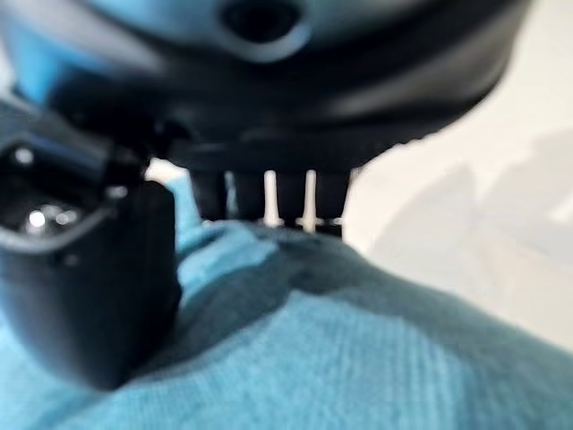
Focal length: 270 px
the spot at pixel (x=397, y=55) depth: 0.049 m
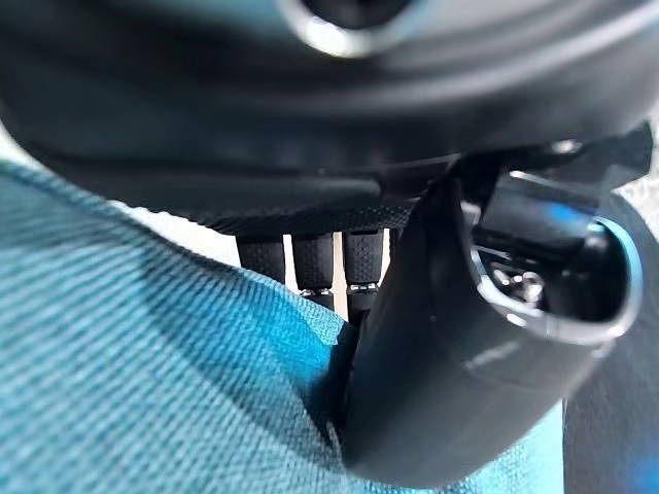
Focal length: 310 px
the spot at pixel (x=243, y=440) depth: 0.061 m
